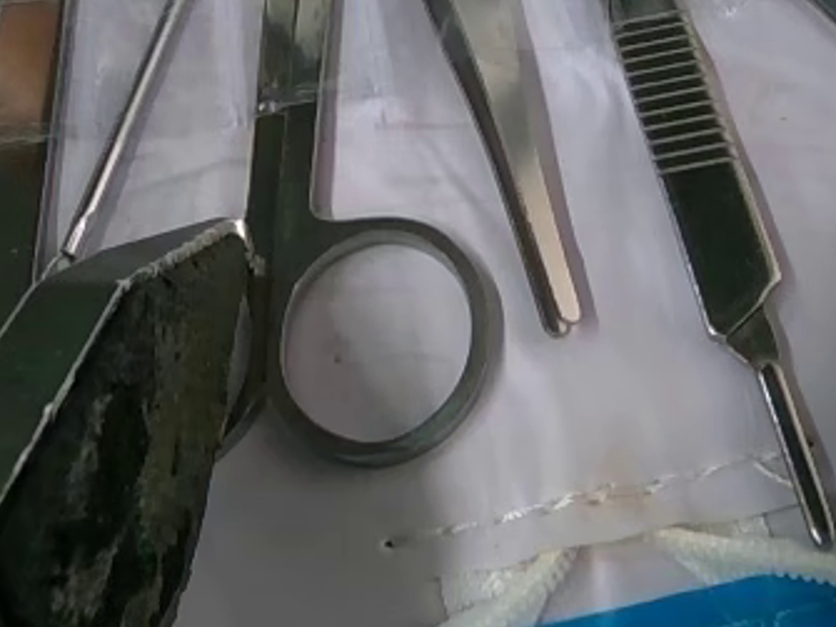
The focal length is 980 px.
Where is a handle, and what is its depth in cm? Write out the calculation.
Position in the image: (330, 241)
Edge pixels: (377, 466), (384, 219)
Apparent span = sqrt((384 - 377)**2 + (466 - 219)**2) = 247 px
Actual span ~ 2.7 cm
Distance from the camera = focal length * actual span / apparent span = 980 * 2.7 / 247 = 10.7 cm
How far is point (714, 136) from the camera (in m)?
0.11
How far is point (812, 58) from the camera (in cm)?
11.6
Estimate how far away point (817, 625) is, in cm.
8.4
